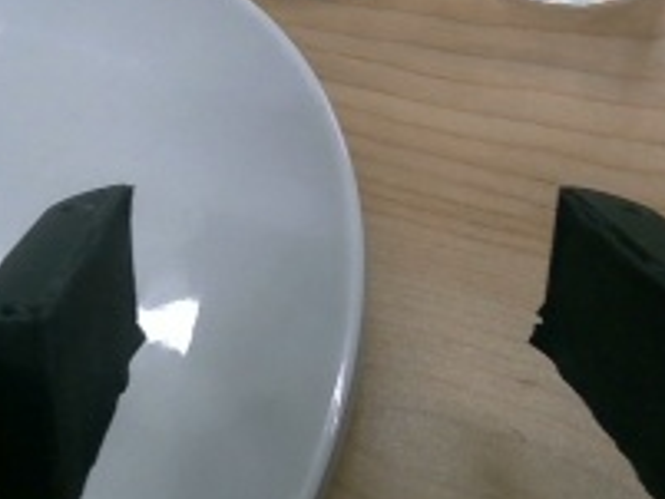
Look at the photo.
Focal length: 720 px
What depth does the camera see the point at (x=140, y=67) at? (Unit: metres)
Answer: roughly 0.172 m
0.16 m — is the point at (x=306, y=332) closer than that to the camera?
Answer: yes
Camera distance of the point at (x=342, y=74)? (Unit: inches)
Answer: roughly 7.2 in
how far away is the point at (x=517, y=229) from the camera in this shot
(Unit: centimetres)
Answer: roughly 15.8 cm
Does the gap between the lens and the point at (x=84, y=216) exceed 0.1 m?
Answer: no
